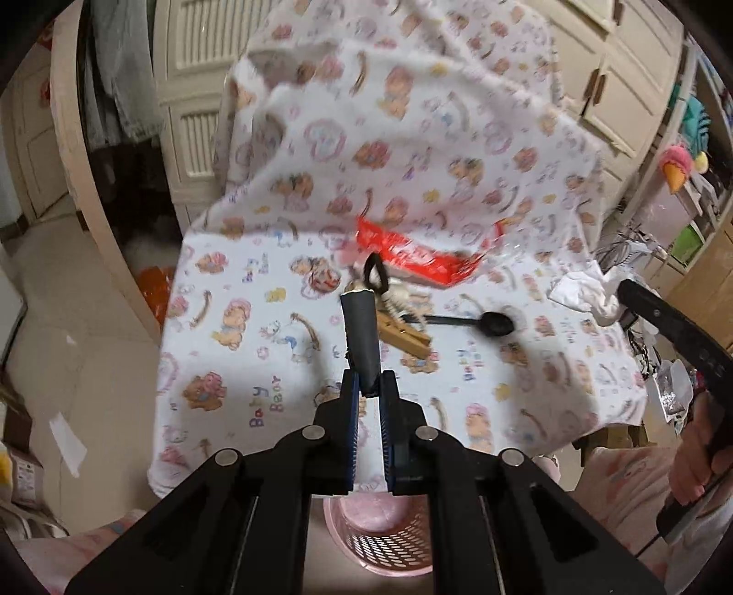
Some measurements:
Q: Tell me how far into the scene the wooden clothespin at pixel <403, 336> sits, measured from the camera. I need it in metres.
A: 0.217 metres
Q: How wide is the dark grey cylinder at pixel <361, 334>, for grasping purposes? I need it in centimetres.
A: 1.5 centimetres
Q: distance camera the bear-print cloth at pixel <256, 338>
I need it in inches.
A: 8.1 inches
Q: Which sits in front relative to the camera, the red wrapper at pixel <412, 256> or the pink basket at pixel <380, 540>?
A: The red wrapper
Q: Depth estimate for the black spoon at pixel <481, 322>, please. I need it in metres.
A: 0.252 metres
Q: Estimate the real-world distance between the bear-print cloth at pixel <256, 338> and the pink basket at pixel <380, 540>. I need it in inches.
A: 18.7 inches
